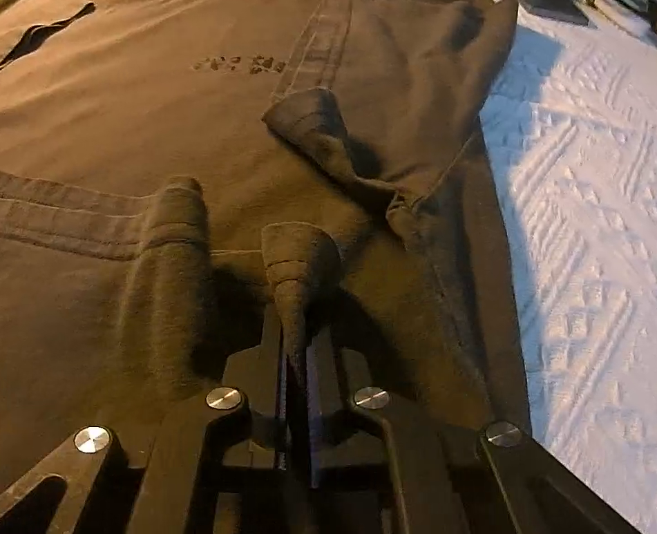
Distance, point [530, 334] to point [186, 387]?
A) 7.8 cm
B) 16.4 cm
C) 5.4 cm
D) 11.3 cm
D)
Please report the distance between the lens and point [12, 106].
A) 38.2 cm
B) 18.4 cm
B)
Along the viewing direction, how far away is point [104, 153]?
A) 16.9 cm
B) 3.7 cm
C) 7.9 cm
A)
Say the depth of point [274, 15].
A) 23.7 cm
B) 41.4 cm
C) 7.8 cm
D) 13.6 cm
A)
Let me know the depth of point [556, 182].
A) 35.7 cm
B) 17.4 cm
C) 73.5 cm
B)
